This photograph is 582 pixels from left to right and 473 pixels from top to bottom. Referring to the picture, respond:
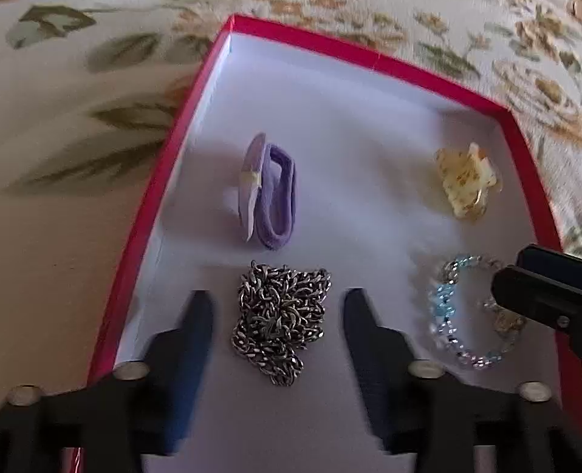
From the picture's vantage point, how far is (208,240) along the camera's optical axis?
0.171 meters

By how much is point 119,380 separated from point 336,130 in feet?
0.617

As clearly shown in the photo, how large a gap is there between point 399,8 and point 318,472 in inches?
15.57

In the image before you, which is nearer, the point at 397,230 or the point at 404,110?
the point at 397,230

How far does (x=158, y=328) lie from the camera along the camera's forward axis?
0.147m

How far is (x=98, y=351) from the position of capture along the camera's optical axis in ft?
0.354

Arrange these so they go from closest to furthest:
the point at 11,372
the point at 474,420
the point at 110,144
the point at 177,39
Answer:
1. the point at 474,420
2. the point at 11,372
3. the point at 110,144
4. the point at 177,39

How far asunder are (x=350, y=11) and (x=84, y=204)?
29.1cm

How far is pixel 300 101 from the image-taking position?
227 mm

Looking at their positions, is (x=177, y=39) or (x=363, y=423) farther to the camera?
(x=177, y=39)

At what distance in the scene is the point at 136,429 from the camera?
0.068m

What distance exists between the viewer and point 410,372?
0.270ft

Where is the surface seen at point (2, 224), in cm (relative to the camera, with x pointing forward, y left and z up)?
(15.3, 14.7, 0.3)

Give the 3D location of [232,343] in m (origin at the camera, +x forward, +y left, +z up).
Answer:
(0.150, 0.024, -0.044)

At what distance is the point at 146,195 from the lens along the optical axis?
14.1cm

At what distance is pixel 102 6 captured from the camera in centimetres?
25.4

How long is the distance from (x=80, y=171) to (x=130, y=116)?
0.044 meters

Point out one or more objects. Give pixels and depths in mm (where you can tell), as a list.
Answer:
- box (174, 176)
- bracelet (450, 318)
- chain (281, 320)
- yellow clip (465, 181): 204 mm
- purple band (274, 186)
